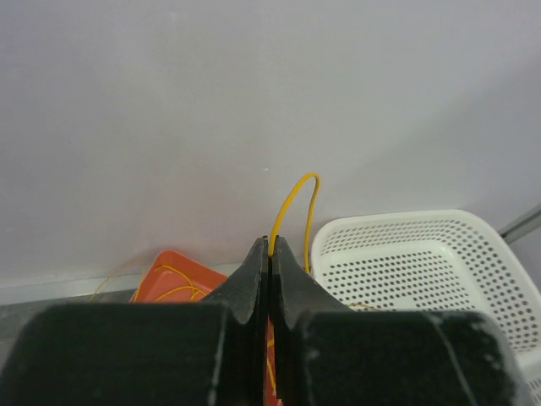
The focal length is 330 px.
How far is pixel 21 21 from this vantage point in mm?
182

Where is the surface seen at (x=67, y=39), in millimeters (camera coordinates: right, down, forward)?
(-124, -98, 195)

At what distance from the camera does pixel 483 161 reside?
444 mm

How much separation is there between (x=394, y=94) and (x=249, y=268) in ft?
0.851

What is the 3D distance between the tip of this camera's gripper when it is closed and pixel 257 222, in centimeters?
28.3

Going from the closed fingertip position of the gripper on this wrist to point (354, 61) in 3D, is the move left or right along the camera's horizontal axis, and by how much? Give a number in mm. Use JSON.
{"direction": "right", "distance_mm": 64}

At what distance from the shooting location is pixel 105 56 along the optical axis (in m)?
0.209

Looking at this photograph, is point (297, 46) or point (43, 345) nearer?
point (43, 345)

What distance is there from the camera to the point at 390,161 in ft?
1.282

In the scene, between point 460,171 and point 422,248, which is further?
point 422,248

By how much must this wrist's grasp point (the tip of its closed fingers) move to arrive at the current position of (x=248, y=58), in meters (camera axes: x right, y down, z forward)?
(-0.017, -0.123, 0.087)

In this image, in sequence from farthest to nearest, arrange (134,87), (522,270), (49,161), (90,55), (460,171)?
(522,270)
(460,171)
(49,161)
(134,87)
(90,55)

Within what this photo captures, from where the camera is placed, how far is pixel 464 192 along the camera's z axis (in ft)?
1.680

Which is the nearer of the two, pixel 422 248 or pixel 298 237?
pixel 298 237

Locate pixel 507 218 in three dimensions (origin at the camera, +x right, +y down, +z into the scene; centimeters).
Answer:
(47.3, 2.9, 66.7)

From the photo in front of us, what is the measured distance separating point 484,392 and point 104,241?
0.410 meters

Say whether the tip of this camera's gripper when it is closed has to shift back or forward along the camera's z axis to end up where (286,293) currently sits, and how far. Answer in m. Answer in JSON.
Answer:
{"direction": "back", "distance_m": 0.065}

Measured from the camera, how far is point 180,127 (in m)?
0.272

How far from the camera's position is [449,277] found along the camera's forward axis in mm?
576

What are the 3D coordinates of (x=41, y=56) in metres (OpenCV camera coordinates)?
(-0.142, -0.090, 0.200)

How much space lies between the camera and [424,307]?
526 millimetres

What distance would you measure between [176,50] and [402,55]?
0.177m

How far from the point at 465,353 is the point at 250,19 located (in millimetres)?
229

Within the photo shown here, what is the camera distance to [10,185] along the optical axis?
27.5cm

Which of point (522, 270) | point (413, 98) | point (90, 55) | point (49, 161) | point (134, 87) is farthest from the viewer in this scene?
point (522, 270)

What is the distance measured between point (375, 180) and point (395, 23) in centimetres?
21.0

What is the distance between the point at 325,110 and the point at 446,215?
0.365 meters
